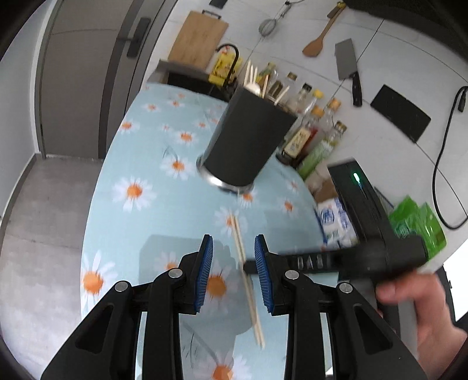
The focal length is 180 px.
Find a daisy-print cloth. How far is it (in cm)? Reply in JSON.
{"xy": [153, 209], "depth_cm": 21.8}
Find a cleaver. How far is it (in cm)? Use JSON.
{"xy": [347, 63], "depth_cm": 38.5}
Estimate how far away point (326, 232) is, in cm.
35.8
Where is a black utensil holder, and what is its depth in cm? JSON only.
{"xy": [252, 126], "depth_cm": 23.9}
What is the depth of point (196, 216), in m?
0.24
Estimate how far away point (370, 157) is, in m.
0.37
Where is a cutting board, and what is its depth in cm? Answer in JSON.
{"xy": [202, 46], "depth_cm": 80.9}
